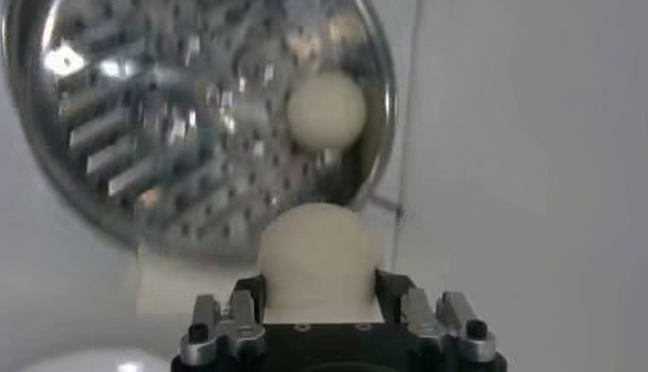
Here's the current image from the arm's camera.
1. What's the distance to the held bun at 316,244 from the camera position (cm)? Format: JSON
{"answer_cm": 23}
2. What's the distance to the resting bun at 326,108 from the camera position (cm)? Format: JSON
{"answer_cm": 39}
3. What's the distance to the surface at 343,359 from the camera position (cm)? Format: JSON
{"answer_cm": 15}
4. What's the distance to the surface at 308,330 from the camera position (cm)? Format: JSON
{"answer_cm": 16}
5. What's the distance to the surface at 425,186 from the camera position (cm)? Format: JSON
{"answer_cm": 63}
